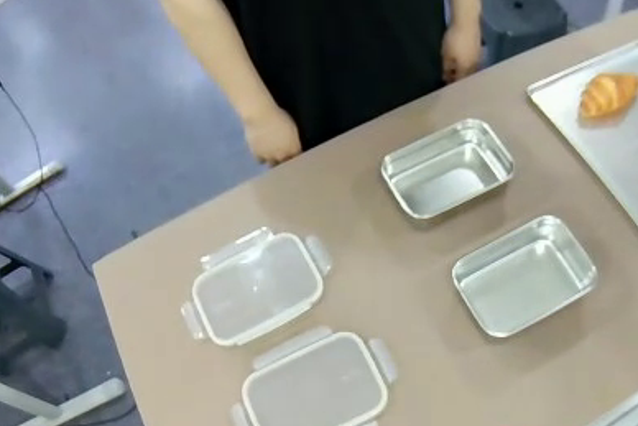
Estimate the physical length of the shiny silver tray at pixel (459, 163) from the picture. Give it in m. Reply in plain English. That's around 0.19 m.
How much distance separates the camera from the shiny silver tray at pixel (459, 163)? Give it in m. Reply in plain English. 0.93 m from the camera.
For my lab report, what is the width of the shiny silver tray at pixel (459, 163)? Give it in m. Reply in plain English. Close to 0.12 m.
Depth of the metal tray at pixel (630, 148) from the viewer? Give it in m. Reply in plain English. That's 0.89 m.
